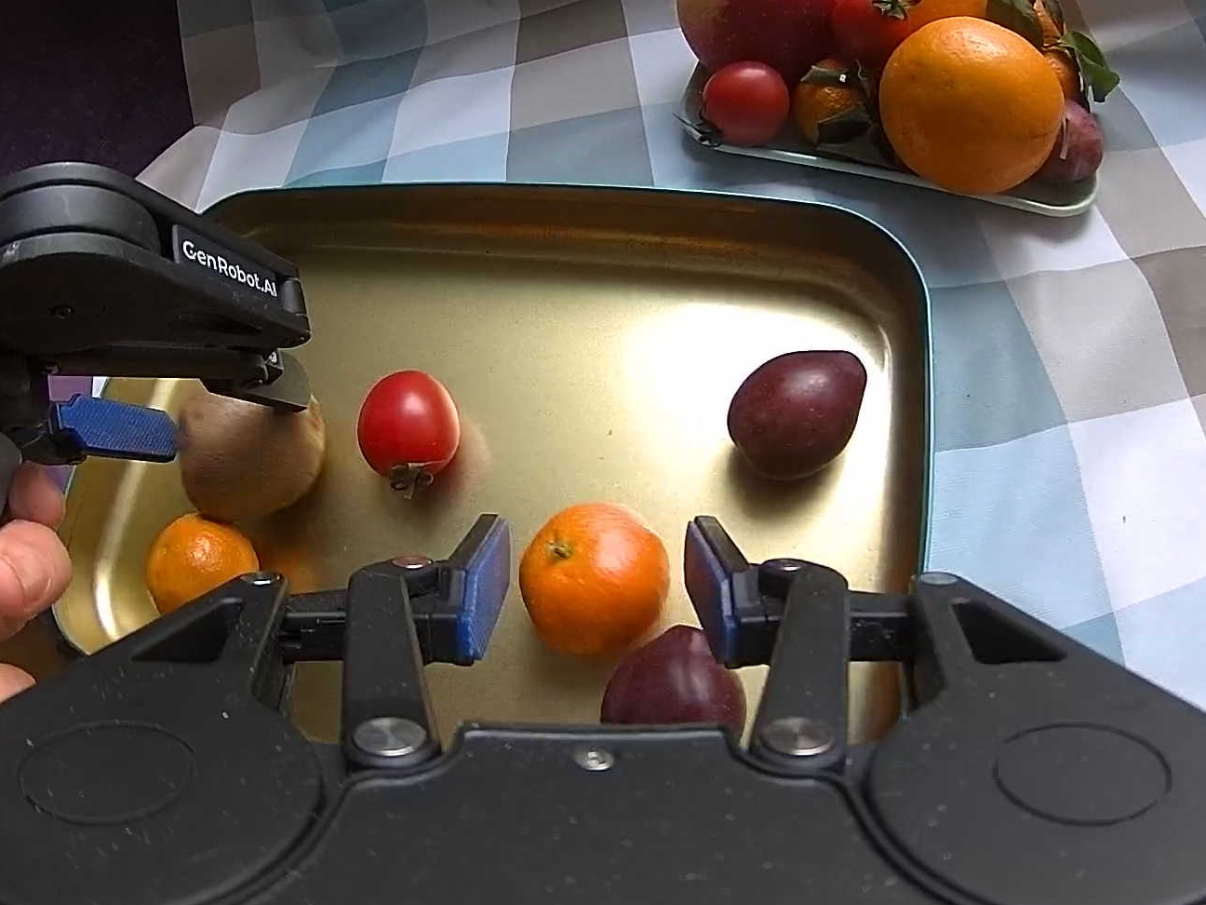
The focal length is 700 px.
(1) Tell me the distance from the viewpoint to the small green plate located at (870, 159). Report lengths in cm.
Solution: 23.2 centimetres
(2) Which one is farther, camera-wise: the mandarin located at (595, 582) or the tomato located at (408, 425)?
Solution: the tomato
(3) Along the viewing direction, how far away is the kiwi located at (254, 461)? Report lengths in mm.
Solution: 195 millimetres
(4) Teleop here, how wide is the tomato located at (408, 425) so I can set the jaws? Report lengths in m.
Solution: 0.033 metres
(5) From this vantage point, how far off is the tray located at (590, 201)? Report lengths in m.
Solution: 0.229 metres
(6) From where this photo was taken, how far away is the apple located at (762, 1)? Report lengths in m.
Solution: 0.223 metres
